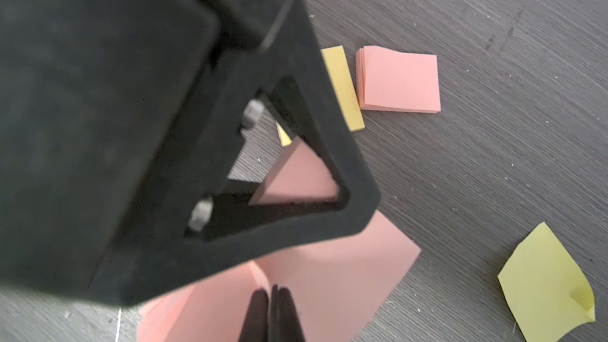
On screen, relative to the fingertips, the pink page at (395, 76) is higher.
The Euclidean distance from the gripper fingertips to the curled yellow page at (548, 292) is 29.7cm.
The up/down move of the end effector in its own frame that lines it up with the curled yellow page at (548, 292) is 14.8cm down.
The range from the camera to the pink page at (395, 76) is 28.1cm.
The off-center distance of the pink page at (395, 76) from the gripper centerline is 10.6cm right.
